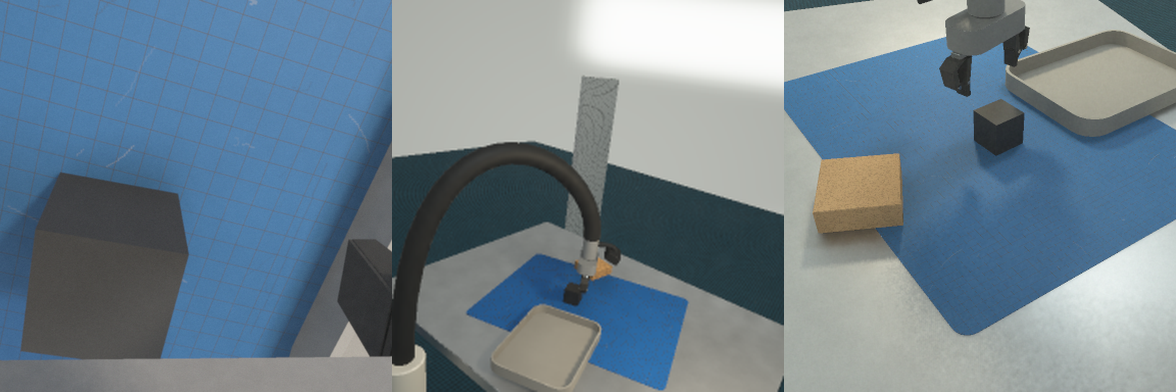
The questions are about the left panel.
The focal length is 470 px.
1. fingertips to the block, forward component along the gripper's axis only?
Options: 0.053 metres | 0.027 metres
0.027 metres
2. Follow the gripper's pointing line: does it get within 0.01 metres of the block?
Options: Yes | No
No
